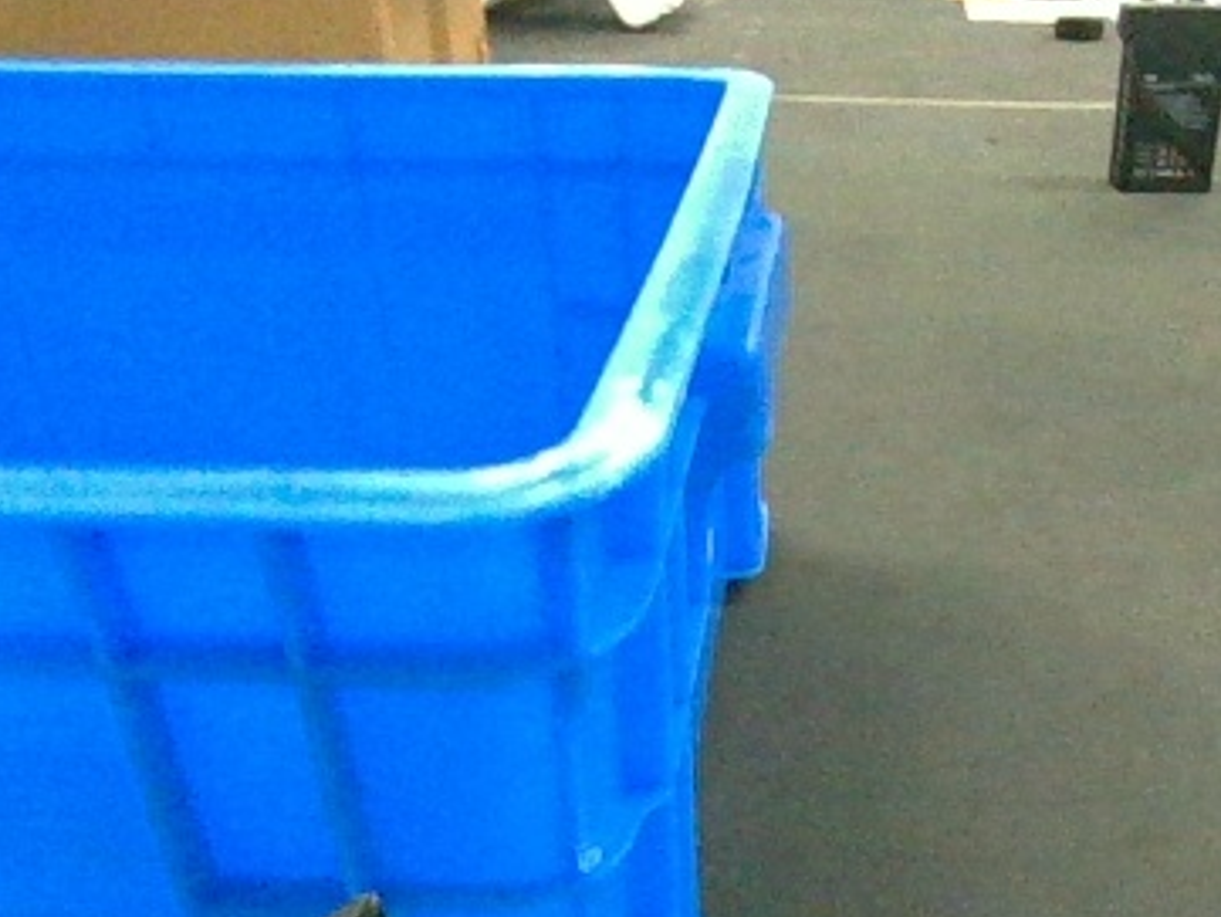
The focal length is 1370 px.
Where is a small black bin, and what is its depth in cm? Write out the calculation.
Location: (1175, 103)
Edge pixels: (1175, 191), (1188, 5)
Span in pixels = √((1188 − 1175)² + (191 − 5)²) = 186 px
Real span ≈ 13.2 cm
Depth = focal length × real span ÷ span in pixels = 1370 × 13.2 ÷ 186 = 97.2 cm
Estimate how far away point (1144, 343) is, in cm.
76.9
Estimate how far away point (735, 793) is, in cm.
39.7
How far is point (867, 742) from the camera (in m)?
0.42
